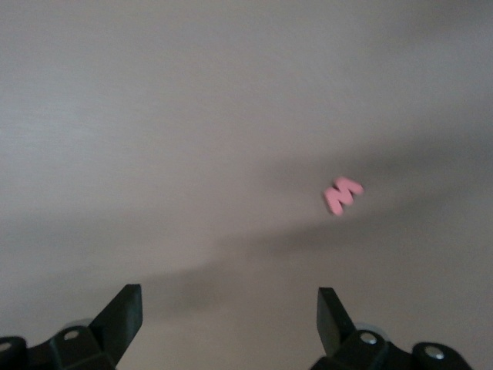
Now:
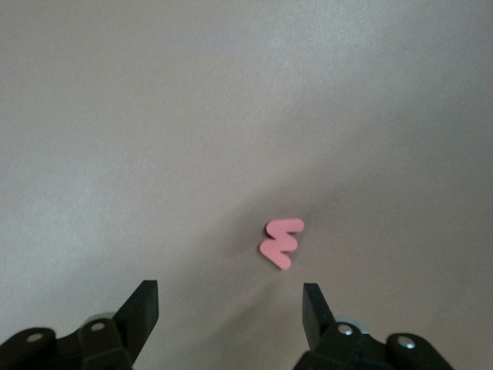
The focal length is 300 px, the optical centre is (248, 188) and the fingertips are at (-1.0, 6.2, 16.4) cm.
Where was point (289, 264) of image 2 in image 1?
[342, 213]
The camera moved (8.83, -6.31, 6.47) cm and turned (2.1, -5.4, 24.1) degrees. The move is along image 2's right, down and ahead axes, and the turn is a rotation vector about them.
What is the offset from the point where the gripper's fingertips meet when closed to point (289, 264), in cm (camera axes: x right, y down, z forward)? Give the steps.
In image 1: (342, 213)
Lens distortion: small
Without the rotation = (342, 213) rotated by (-2.1, 5.4, -24.1) degrees = (378, 177)
Disparity in x = 378 - 289 = 89 px
Pixels from centre = 378 - 248 = 130 px
Depth = (focal length * move right - pixels from centre * move ahead) / disparity = (300 * 8.83 - 130 * 6.47) / 89 = (2649 - 841.1) / 89 = 1807.9 / 89 = 20.3 cm
Right of the camera = (x - centre x) * depth / focal length = (289 - 248) * 20.3 / 300 = 2.8 cm
Down from the camera = (y - centre y) * depth / focal length = (264 - 188) * 20.3 / 300 = 5.1 cm
From the fingertips = (right, down, depth) - fingertips = (2.8, 5.1, 20.3) - (-1.0, 6.2, 16.4) = (3.8, -1.1, 3.9) cm
Between the fingers? no
